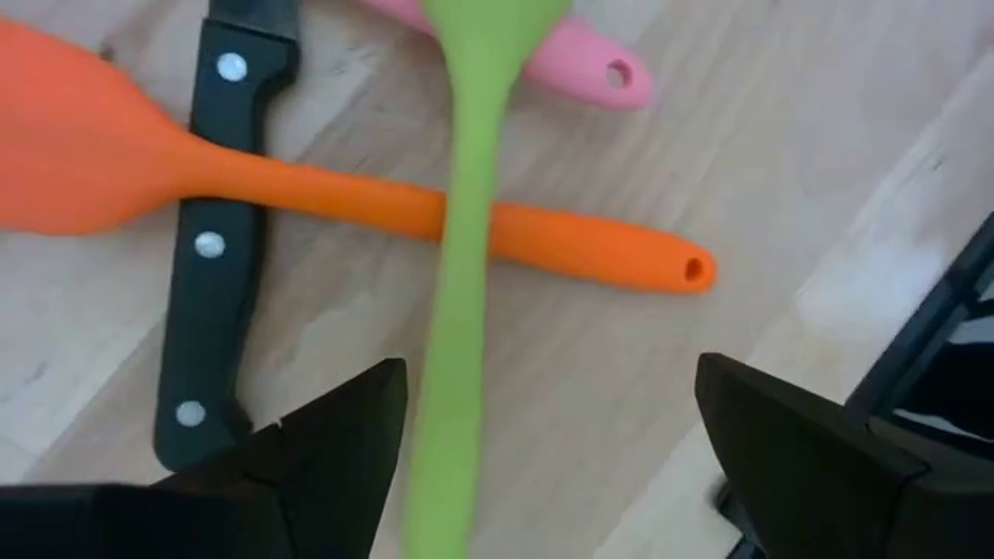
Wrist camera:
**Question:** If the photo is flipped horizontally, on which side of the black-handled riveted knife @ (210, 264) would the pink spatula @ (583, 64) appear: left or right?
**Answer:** left

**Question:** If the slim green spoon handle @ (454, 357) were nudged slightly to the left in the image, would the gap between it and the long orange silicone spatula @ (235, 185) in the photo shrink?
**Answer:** yes

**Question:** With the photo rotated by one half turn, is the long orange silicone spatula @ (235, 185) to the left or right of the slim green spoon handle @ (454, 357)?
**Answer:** right

